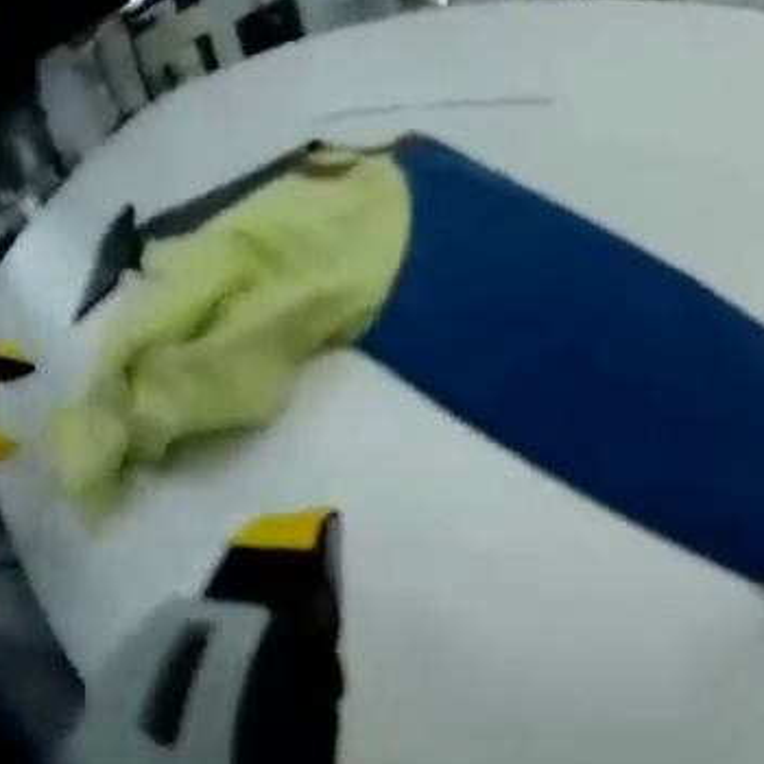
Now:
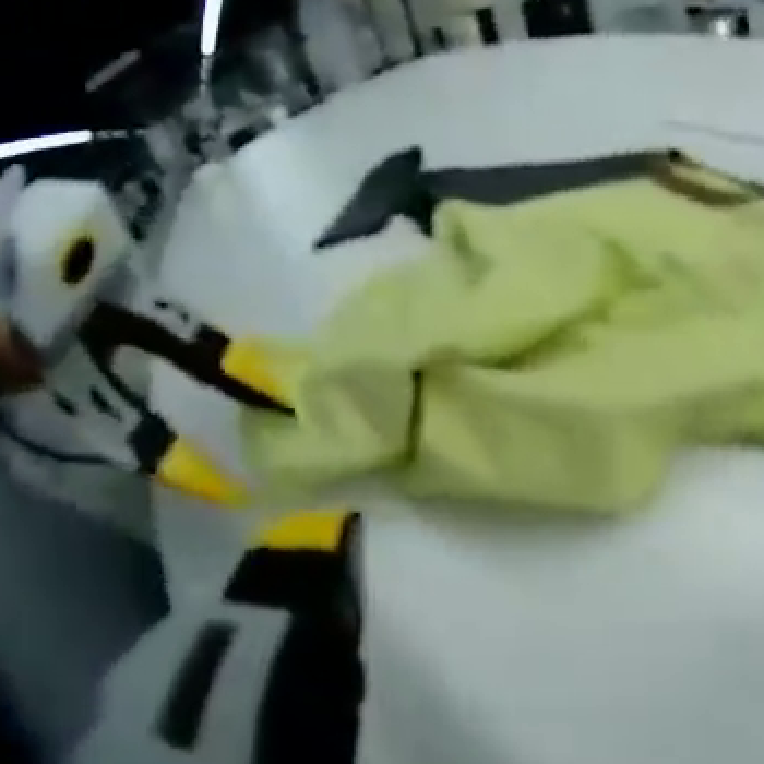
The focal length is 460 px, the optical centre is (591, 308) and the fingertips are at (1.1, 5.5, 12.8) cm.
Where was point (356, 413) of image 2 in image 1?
[108, 416]
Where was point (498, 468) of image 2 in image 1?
[179, 414]
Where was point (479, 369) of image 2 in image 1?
[160, 348]
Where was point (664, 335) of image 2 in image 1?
[282, 286]
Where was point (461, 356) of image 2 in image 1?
[149, 344]
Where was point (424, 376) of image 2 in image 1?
[132, 369]
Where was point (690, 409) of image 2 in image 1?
[283, 332]
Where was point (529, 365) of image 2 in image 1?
[202, 336]
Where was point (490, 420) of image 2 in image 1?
[170, 382]
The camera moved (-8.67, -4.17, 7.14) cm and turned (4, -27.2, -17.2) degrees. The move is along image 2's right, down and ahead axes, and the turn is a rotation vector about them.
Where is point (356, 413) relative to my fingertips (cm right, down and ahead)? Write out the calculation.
Match in image 1: (108, 416)
Lens distortion: too large to triangulate
Estimated depth ≈ 18.3 cm
Right of the camera ≈ -10.5 cm
Down from the camera ≈ 4.7 cm
Offset = (right, down, depth) - fingertips = (-10.5, 4.7, 18.3) - (1.1, 5.5, 12.8) = (-11.6, -0.8, 5.5) cm
Would the fingertips close on that exact spot? no
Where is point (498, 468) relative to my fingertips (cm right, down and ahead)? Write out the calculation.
Match in image 1: (179, 414)
Lens distortion: too large to triangulate
Estimated depth ≈ 16.4 cm
Right of the camera ≈ -3.5 cm
Down from the camera ≈ 6.0 cm
Offset = (right, down, depth) - fingertips = (-3.5, 6.0, 16.4) - (1.1, 5.5, 12.8) = (-4.6, 0.5, 3.6) cm
Would the fingertips close on that exact spot? no
